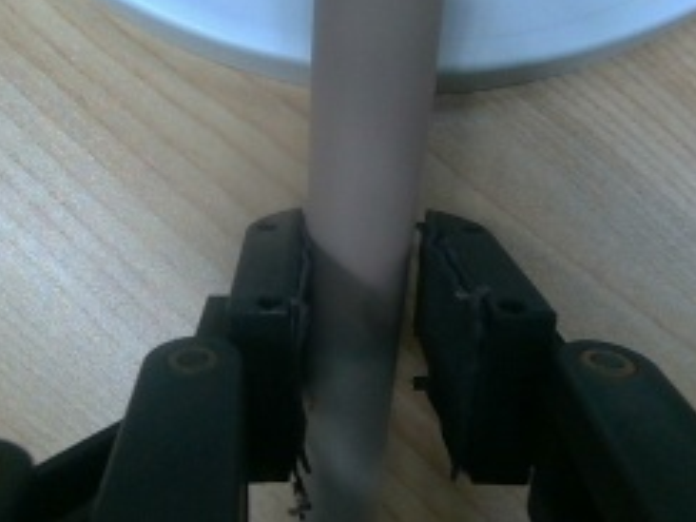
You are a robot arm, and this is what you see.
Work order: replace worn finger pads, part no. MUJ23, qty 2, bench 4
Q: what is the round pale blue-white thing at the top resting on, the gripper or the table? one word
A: table
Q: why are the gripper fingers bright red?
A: they aren't, they're black
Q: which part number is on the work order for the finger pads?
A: MUJ23
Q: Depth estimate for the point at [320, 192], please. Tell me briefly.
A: Maybe 8.0 centimetres.
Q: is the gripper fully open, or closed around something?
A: closed around something
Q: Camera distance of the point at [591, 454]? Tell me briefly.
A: About 6.2 centimetres.
